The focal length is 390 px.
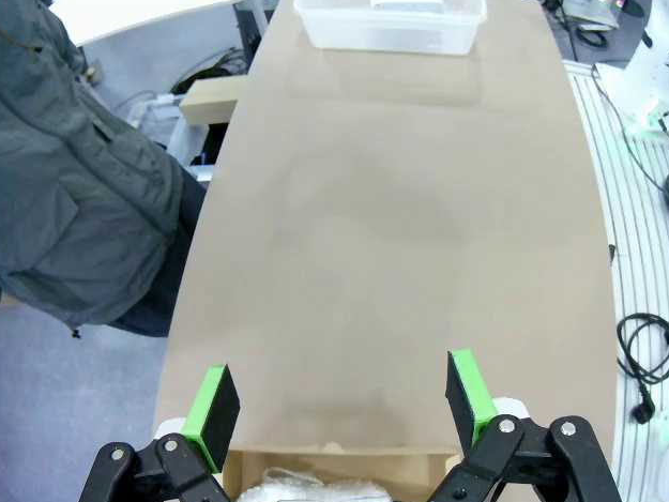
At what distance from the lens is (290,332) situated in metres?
0.470

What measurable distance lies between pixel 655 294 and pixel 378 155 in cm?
57.5

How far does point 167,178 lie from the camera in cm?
64.3

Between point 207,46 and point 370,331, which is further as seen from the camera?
point 207,46

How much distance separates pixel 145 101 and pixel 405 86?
5.879 feet

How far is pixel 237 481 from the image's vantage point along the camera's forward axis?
377 millimetres

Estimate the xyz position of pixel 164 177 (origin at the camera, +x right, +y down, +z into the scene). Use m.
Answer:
(-0.301, -0.132, 0.637)

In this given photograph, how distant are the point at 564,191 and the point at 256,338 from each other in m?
0.479

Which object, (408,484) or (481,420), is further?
(408,484)

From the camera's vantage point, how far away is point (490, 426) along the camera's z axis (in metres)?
0.090

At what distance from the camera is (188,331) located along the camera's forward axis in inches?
19.10

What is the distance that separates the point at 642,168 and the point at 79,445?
2135mm

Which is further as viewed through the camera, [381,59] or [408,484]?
[381,59]

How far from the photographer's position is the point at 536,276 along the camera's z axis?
45.9cm

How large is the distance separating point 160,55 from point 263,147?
7.392 ft

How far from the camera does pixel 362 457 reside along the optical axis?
399 mm

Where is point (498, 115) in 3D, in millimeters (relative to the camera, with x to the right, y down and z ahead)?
(262, -219, 561)

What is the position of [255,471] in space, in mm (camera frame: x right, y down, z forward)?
(-94, 261, 405)

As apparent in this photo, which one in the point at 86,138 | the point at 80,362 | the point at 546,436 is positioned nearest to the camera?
the point at 546,436

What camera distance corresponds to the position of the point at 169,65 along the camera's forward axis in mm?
2126

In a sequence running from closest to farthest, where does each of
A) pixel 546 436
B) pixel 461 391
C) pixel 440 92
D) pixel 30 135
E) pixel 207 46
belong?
pixel 546 436 < pixel 461 391 < pixel 30 135 < pixel 440 92 < pixel 207 46

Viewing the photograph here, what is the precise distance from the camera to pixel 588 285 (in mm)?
444

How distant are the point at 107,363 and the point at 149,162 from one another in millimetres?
1223
